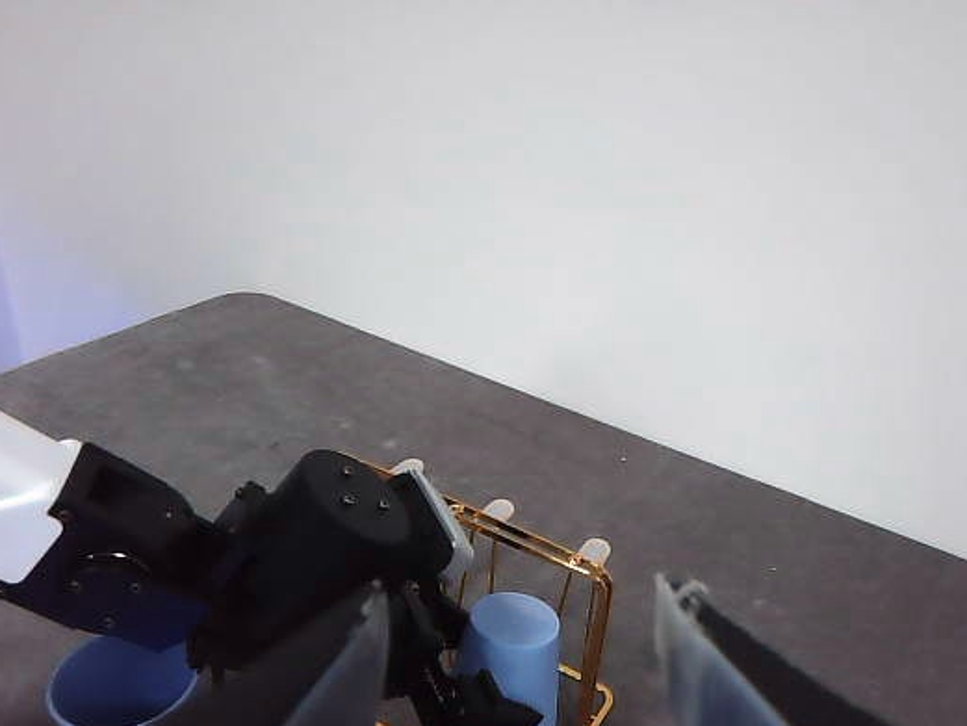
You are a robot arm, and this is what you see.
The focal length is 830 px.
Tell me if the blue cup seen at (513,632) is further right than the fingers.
No.

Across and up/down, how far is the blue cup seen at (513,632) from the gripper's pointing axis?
Left: 0.5 inches and down: 6.4 inches.

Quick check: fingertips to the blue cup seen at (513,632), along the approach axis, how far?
About 9.6 inches.

